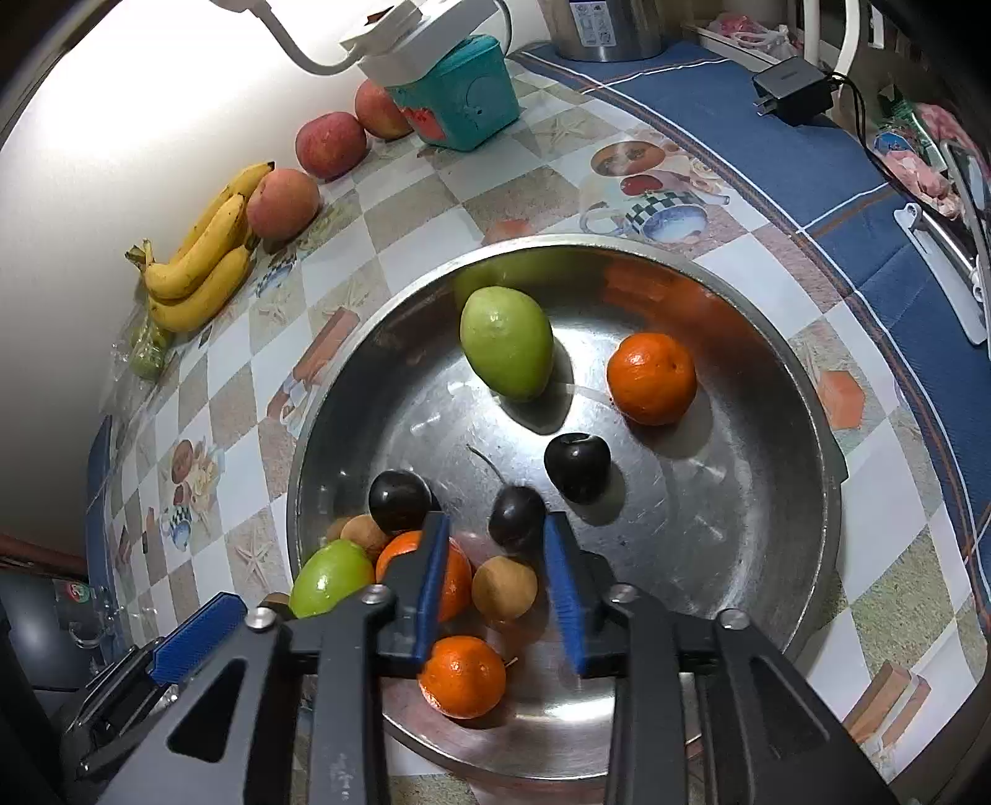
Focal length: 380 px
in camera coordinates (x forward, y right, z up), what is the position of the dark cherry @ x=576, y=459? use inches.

(5.4, 1.2, -0.5)

